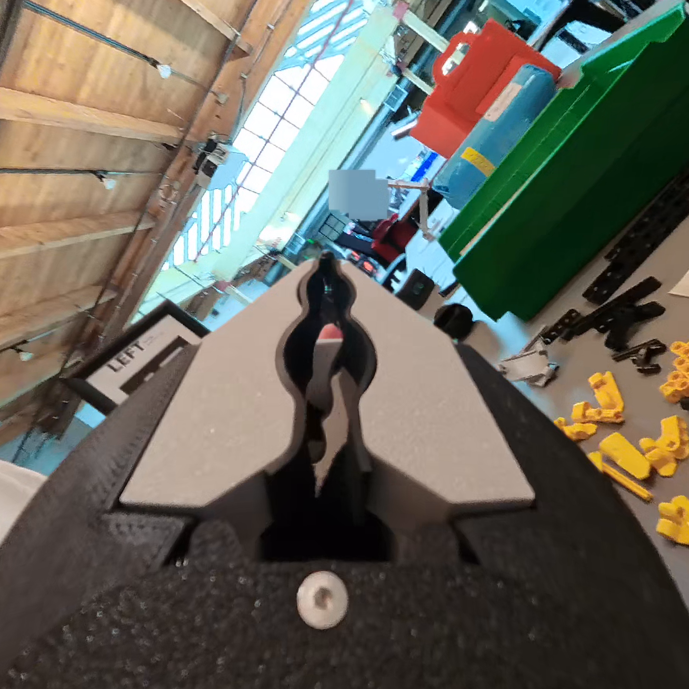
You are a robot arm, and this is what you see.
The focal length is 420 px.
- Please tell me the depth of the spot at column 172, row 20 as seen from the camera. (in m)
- ~3.62 meters.
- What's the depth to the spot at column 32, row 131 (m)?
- ~3.15 meters.
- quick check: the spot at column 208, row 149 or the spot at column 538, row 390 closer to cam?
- The spot at column 538, row 390.
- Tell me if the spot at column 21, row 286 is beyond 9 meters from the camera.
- No.
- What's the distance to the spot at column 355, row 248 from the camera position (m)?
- ~3.45 meters.
